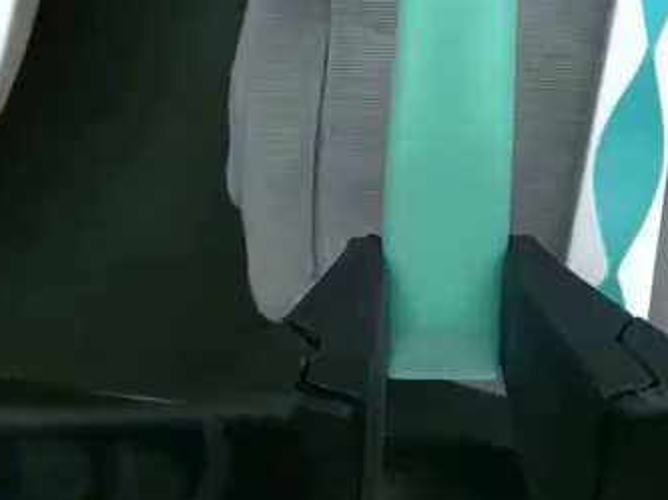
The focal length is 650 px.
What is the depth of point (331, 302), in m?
0.080
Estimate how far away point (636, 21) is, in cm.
10.8
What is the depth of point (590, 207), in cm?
11.5
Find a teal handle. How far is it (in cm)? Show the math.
Pixel: (446, 207)
Endpoints: (394, 88), (512, 93)
Apparent size = √((512 - 394)² + (93 - 88)²) = 118 px
Actual size ≈ 1.8 cm
Depth = focal length × actual size / apparent size = 650 × 1.8 / 118 = 9.9 cm
